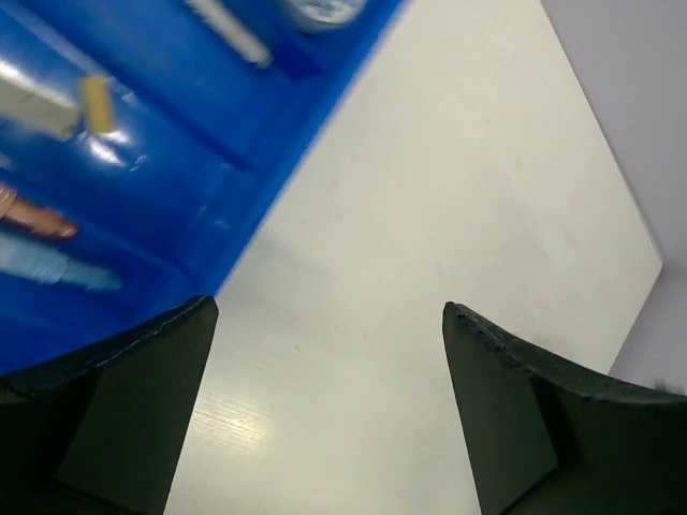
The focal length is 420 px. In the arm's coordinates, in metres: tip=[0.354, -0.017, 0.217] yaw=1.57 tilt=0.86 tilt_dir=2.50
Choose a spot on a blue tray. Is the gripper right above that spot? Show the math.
Blue tray: pixel (167, 193)
Spot straight below the gripper: (207, 244)
Offset right in the image ≈ -0.009 m
Offset up in the image ≈ 0.028 m
Image right, in the arm's axes = (cos(yaw), sin(yaw)) = (cos(1.57), sin(1.57)) = (0.001, 1.000)
Image up, in the arm's axes = (-sin(yaw), cos(yaw)) = (-1.000, 0.001)
Move = offset right × image right + offset up × image up = -0.009 × (0.001, 1.000) + 0.028 × (-1.000, 0.001) = (-0.028, -0.009) m
New position = tip + move = (0.354, -0.017) + (-0.028, -0.009) = (0.326, -0.026) m
Distance to move = √((-0.028)² + (-0.009)²) = 0.029 m
Lined up (within 0.02 m)? 0.029 ≥ 0.02, so no
